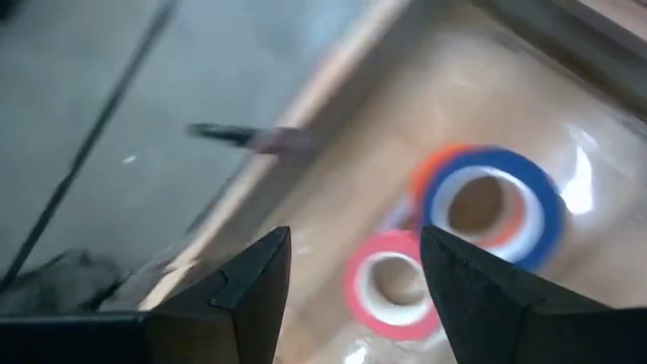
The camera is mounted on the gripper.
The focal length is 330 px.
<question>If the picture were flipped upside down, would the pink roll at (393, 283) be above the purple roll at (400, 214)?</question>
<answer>yes</answer>
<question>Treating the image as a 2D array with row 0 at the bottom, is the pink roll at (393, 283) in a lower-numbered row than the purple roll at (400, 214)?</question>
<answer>yes</answer>
